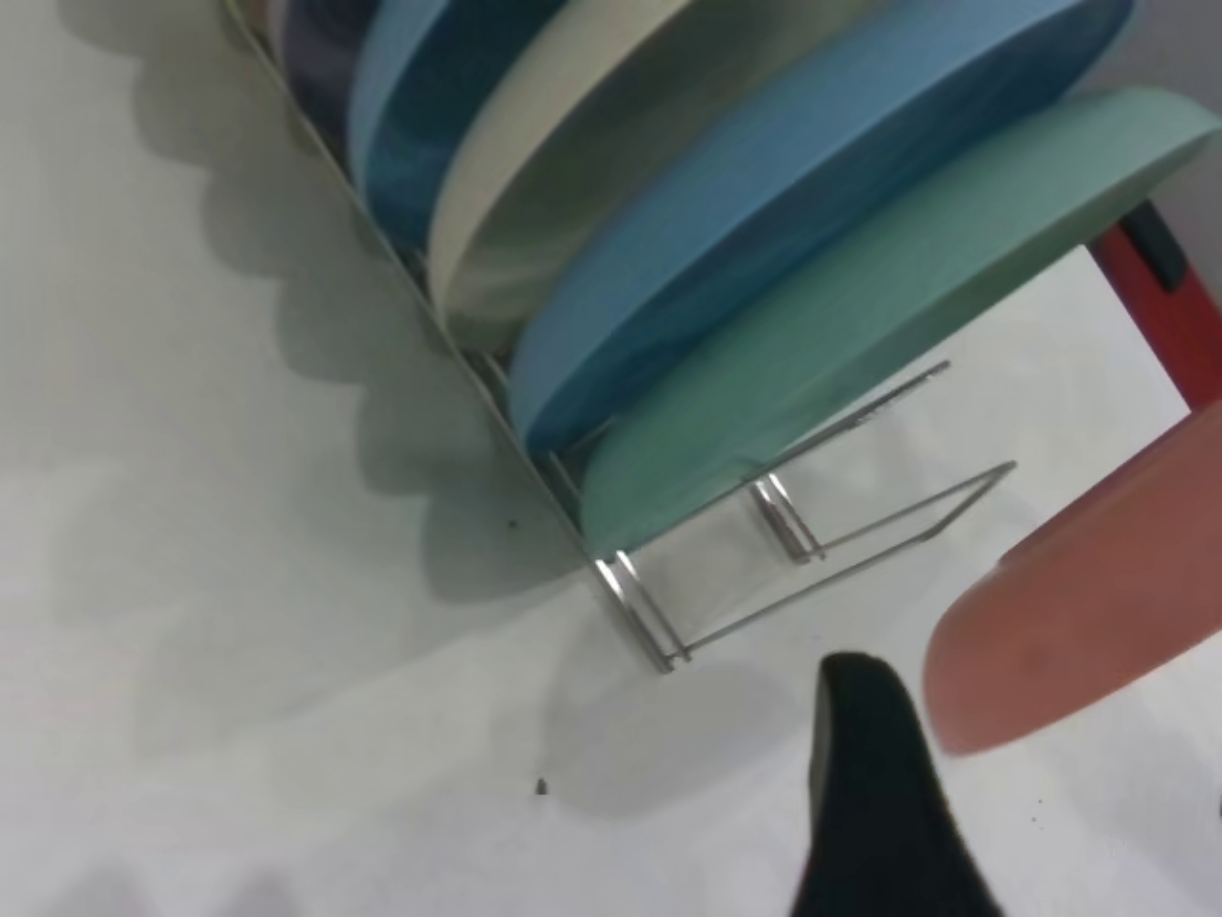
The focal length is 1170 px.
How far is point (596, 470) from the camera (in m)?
0.30
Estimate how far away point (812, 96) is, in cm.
22.5
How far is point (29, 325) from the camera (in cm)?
29.0
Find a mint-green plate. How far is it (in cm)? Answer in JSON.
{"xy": [1054, 180], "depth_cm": 23.9}
